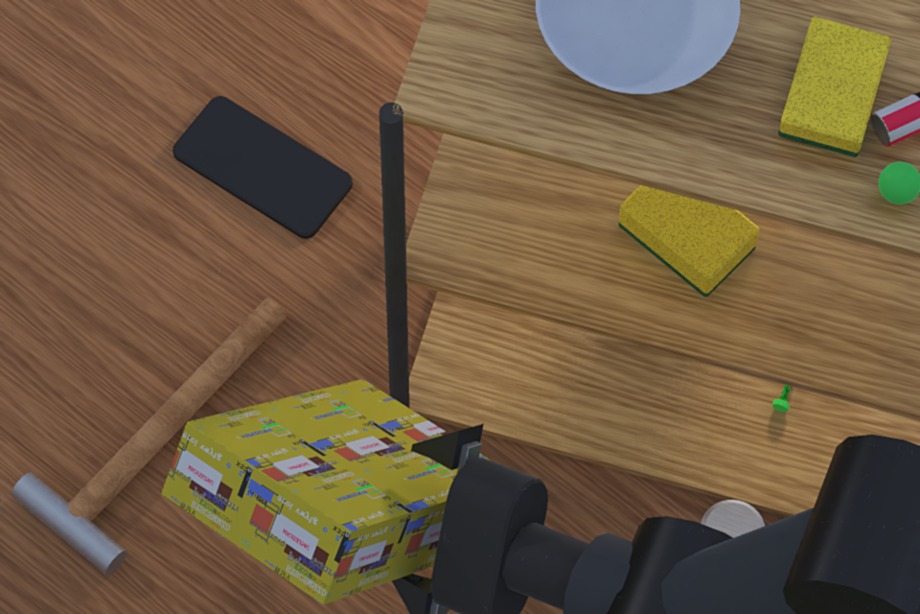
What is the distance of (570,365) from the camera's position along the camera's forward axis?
101.11 inches

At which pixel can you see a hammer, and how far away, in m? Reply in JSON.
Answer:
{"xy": [142, 447], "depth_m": 2.516}

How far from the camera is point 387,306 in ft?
7.716

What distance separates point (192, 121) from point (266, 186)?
0.100 meters

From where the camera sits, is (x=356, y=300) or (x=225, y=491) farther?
(x=356, y=300)

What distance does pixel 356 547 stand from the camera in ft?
6.692

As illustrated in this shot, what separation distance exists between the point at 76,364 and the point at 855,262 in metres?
0.705

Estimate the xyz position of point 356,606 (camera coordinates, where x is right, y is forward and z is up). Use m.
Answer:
(-0.088, 2.483, -0.254)

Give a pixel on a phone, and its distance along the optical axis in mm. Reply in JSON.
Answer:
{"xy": [263, 167], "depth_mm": 2649}

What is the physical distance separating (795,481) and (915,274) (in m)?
0.283

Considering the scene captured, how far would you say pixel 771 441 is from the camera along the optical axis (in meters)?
2.539

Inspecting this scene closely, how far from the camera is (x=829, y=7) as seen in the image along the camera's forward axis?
2.107 meters

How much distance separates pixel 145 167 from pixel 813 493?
2.197 feet

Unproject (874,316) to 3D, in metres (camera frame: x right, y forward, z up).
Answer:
(0.325, 2.297, -0.007)

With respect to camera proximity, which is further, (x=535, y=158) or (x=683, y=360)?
(x=683, y=360)

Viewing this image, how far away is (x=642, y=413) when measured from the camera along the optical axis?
2.550 metres

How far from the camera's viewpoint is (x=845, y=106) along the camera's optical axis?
2.045 metres

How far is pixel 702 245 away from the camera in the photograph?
89.86 inches

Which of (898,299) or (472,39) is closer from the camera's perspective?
(472,39)
